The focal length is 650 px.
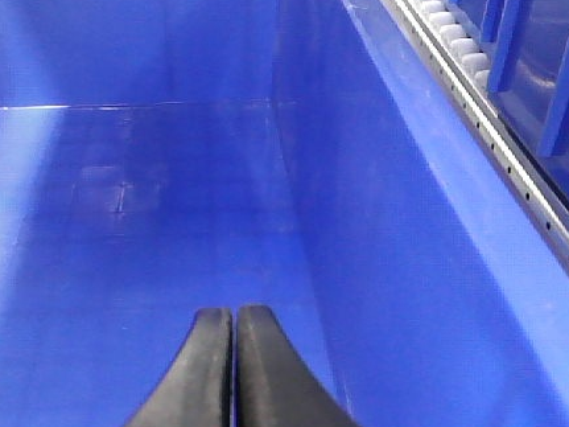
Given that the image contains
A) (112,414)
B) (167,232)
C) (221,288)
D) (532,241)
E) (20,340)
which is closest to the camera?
(532,241)

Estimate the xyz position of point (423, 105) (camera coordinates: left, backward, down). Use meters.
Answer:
(-0.047, -0.226, -0.037)

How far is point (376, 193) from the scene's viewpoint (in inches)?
10.02

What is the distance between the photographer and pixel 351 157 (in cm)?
29.3

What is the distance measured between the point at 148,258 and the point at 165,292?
0.109 feet

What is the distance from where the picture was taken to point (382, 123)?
244mm

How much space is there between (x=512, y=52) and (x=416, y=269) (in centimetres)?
41.0

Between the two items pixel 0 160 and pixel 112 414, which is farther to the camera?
pixel 0 160

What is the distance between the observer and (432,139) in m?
0.208

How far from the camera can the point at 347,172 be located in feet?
0.983

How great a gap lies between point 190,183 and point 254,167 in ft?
0.163

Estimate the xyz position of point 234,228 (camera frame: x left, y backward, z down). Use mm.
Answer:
(33, -425, 10)

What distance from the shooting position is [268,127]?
0.526m

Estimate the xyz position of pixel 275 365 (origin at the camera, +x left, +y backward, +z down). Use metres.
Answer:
(0.001, -0.094, 0.022)

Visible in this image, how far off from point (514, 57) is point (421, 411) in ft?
1.392

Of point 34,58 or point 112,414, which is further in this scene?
point 34,58

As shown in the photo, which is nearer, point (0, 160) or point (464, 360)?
point (464, 360)

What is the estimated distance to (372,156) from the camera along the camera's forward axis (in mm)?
259

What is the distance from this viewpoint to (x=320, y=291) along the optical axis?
1.194 feet

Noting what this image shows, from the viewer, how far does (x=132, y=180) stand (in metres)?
0.465

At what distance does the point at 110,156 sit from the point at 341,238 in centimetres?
24.1

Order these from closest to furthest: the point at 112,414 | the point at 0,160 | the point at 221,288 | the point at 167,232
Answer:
1. the point at 112,414
2. the point at 221,288
3. the point at 167,232
4. the point at 0,160

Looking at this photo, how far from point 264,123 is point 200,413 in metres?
0.460
